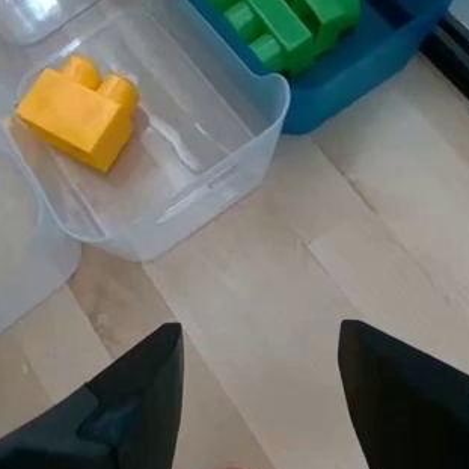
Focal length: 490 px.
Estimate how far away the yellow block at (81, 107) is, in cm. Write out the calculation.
Actual span ≈ 7.2 cm
Endpoints: (35, 81), (132, 136)
Apparent span = √((132 - 35)² + (136 - 81)²) = 112 px
Depth = focal length · actual span / apparent span = 490 · 7.2 / 112 = 31.5 cm
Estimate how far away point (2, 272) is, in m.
0.329
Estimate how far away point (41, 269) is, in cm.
32.2
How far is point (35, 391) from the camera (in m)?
0.308
